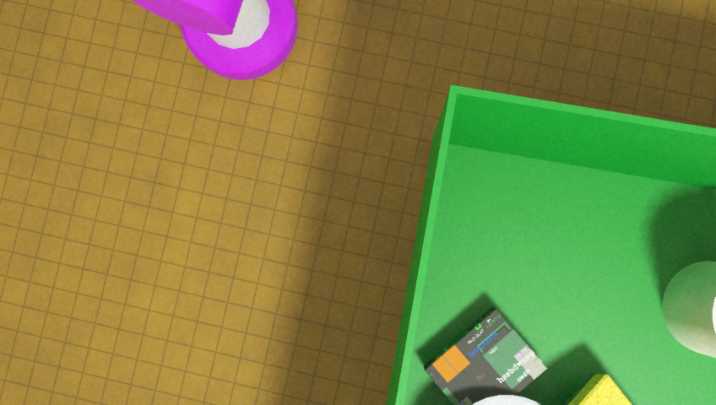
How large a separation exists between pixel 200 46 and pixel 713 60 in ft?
1.606

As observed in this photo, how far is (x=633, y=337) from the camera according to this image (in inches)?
27.82

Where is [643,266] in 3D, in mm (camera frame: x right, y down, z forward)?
(269, 60, 711)

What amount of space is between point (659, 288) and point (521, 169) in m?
0.170

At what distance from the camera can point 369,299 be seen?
2.372ft

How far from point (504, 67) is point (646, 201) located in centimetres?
18.5

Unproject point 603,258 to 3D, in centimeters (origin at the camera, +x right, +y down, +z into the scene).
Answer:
(23.1, 5.3, 71.3)

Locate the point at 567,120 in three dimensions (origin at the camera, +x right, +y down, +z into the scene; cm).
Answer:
(14.8, -5.8, 53.2)

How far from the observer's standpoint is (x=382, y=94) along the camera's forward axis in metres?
0.737

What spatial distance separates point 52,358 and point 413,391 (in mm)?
349

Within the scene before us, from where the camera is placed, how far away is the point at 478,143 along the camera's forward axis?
2.286 ft

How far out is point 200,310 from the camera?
72.9 cm

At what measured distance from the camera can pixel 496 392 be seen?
26.85 inches

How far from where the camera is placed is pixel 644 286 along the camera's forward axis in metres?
0.710

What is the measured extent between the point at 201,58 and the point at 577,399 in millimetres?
460

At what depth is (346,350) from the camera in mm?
720

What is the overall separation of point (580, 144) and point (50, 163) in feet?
1.647

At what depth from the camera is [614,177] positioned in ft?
2.356
